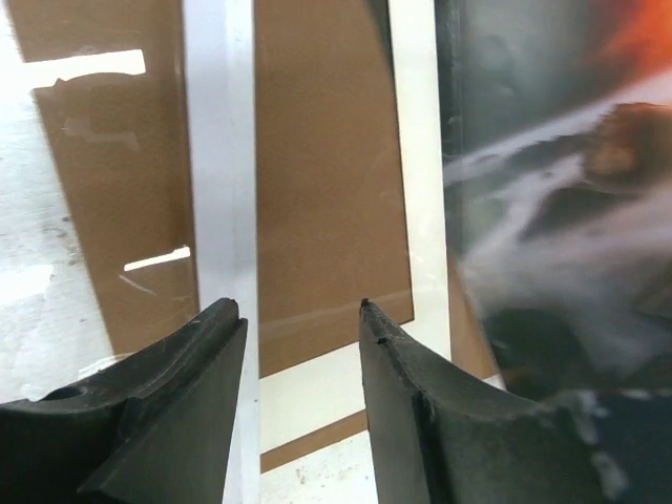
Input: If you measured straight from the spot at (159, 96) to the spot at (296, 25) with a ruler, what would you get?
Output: 0.070 meters
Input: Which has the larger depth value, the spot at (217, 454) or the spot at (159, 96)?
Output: the spot at (159, 96)
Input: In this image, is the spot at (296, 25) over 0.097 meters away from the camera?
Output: yes
